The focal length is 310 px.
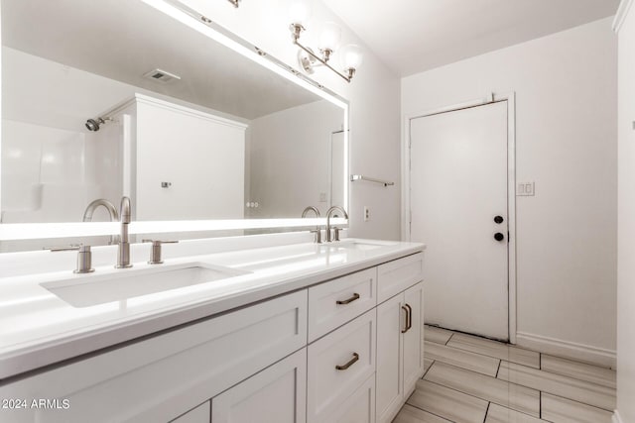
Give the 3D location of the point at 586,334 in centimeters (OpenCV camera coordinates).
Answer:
(182, 83, 207)

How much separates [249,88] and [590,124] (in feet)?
7.36

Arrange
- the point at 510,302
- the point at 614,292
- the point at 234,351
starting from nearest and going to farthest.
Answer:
1. the point at 234,351
2. the point at 614,292
3. the point at 510,302

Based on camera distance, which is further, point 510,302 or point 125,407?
point 510,302

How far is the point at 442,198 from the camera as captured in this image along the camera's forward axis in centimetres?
266

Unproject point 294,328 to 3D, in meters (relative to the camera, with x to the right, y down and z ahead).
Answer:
(-0.06, 0.32, 0.83)

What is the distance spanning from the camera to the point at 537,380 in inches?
72.2

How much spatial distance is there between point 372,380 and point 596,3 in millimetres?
2527

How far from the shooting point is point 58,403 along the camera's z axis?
0.42 metres

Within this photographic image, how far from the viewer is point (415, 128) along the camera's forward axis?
281cm

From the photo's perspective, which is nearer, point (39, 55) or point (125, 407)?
point (125, 407)

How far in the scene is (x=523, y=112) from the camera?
2.30 m

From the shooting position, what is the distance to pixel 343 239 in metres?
2.06

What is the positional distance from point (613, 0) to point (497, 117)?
85cm

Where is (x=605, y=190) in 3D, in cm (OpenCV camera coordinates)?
(190, -14, 201)

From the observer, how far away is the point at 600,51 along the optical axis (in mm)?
2025

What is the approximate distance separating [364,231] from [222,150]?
4.24ft

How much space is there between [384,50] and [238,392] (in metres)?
2.51

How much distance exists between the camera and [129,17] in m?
1.05

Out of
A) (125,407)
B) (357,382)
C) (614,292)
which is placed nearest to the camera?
(125,407)

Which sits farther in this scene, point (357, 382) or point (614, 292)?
point (614, 292)

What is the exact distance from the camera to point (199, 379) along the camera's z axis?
0.60m

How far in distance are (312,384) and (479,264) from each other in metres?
2.06
